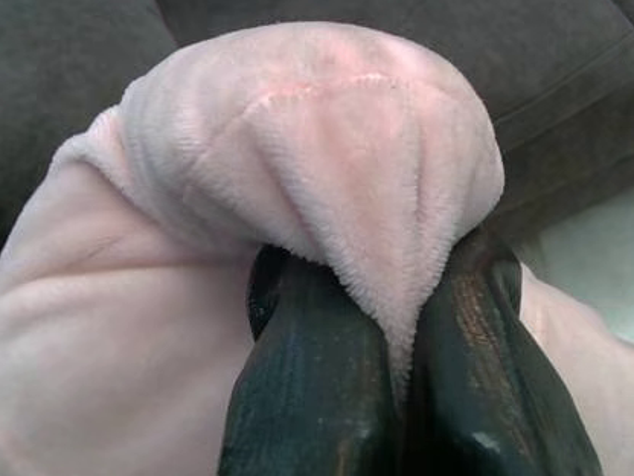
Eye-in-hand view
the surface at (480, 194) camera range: 3.1 inches
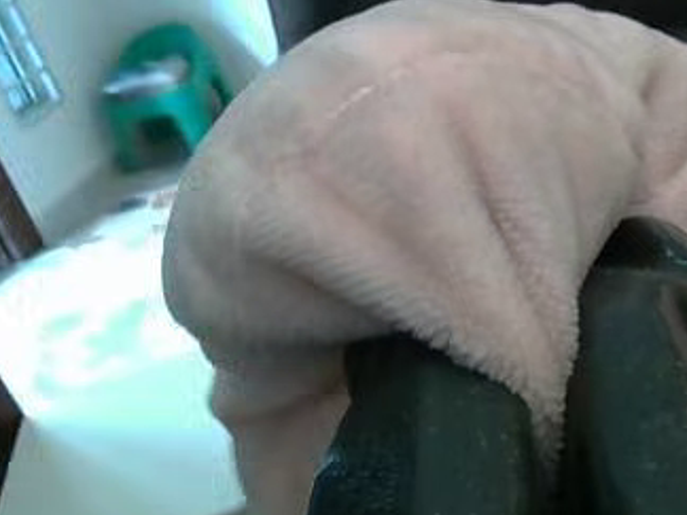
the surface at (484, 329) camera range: 2.5 inches
